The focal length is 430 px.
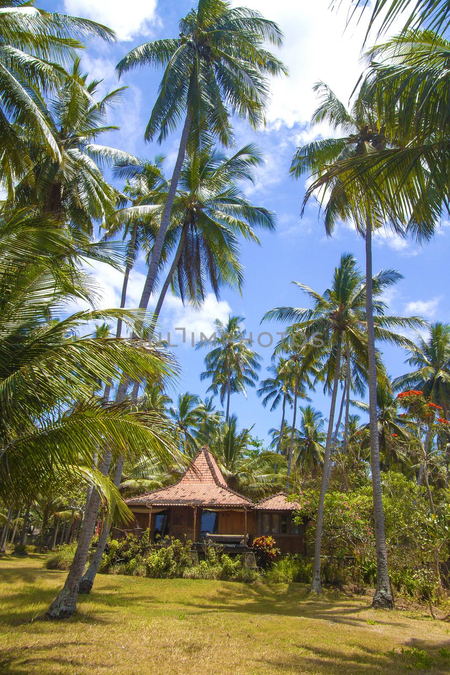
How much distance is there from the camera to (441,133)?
167 inches

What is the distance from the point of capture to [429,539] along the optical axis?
486 inches

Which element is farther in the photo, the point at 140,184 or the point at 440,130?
the point at 140,184

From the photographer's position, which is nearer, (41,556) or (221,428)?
(41,556)

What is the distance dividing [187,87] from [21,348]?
34.3 feet

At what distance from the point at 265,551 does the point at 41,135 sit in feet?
56.4

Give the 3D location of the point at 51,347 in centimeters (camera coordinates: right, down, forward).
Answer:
(-195, 12, 485)

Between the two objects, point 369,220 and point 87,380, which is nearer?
point 87,380

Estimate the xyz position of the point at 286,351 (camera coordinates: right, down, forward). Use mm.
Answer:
(3506, 780, 24500)

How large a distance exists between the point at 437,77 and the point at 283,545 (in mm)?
20146

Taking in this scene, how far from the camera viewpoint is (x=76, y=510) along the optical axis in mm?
26391

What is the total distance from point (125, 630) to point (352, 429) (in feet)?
98.7

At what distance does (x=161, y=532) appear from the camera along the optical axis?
21.4m

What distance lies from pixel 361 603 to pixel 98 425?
12.2m

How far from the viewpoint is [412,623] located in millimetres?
10398

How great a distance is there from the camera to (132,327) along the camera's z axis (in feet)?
18.3

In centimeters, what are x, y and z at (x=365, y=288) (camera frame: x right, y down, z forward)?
(558, -194, 1711)

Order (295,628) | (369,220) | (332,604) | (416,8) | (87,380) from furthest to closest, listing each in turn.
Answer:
(332,604) > (295,628) > (369,220) > (87,380) > (416,8)

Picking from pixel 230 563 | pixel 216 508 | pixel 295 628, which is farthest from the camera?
pixel 216 508

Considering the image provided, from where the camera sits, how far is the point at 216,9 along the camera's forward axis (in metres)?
11.9

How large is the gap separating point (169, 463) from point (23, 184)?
32.9 ft

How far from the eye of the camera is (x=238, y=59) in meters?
12.2

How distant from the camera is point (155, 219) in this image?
14.7m
